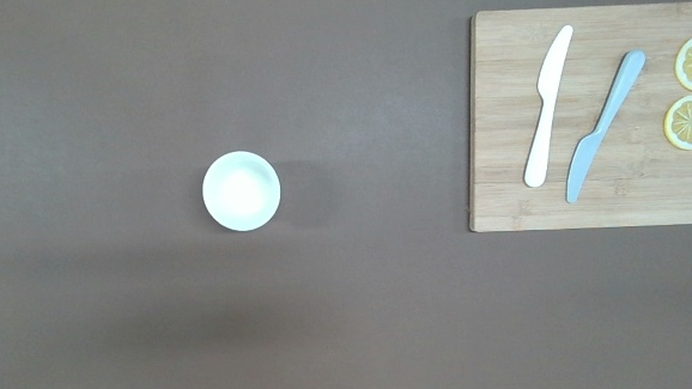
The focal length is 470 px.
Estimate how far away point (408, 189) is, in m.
0.530
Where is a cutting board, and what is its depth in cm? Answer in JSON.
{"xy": [637, 184], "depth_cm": 51.8}
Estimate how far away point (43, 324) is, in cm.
55.2
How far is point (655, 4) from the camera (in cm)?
49.0
